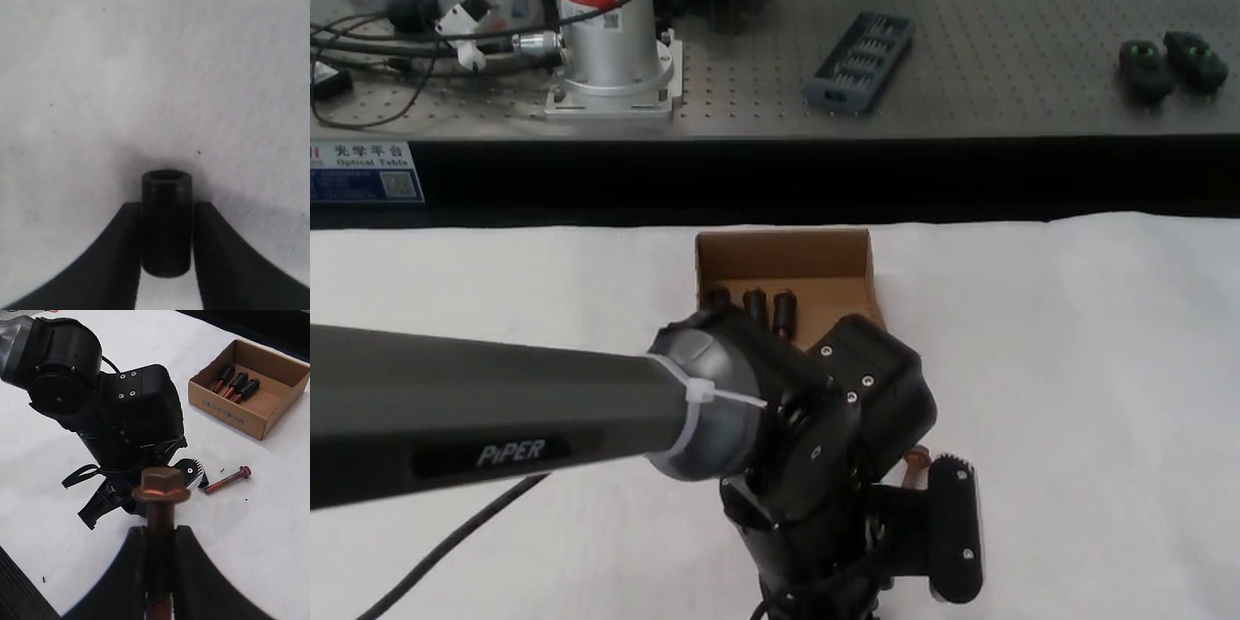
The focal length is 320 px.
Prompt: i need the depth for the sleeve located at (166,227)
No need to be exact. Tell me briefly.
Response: Maybe 104 mm.

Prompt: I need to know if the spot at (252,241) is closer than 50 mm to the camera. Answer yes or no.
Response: no

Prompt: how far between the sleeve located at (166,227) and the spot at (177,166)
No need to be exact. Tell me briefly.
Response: That's roughly 24 mm.

